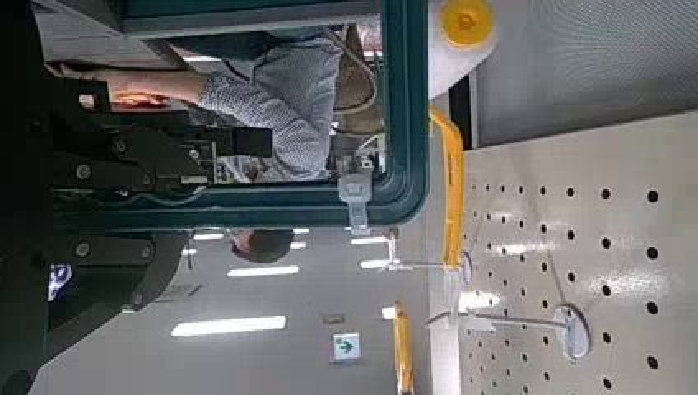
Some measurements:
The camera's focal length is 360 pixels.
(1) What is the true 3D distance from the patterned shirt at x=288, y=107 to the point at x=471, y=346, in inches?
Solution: 32.3 inches
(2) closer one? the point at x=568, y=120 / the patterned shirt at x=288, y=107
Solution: the point at x=568, y=120
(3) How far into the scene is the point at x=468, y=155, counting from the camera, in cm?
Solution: 38.7 centimeters
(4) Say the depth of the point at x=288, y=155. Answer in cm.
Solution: 107.1 centimeters
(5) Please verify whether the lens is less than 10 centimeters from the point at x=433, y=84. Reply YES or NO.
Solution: NO
